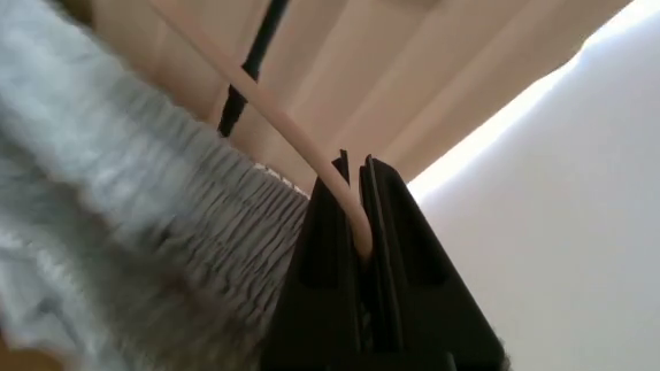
> If you stretched a string from the spot at pixel (222, 1) straight to the spot at pixel (228, 0), how long would it be? Measure in cm. Tell me briefly.
roughly 1.0 centimetres
> From this vantage point, how far off is the spot at pixel (225, 22)? Measure in cm. Tell me briefly.
Approximately 65.9 centimetres.
> What's the camera's distance to the spot at pixel (228, 0)? Measure in cm. Answer in a sentence.
I'd estimate 62.1 centimetres.
> Which is closest to the camera between the spot at pixel (222, 1) and the spot at pixel (434, 200)? Tell me briefly.
The spot at pixel (222, 1), I think.
